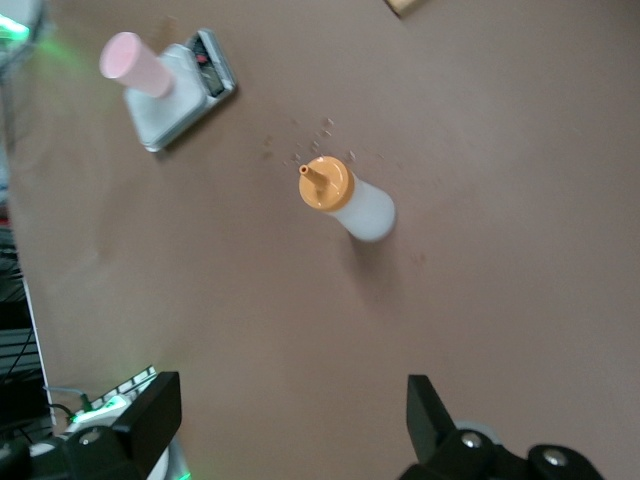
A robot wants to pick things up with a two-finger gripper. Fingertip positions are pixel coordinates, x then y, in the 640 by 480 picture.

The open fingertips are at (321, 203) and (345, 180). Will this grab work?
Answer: No

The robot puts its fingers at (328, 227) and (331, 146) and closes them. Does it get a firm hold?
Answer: Yes

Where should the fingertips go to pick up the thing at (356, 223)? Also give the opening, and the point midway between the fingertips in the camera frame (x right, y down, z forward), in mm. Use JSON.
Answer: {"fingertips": [[311, 219], [353, 157]], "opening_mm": 74, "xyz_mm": [9, -53, 385]}

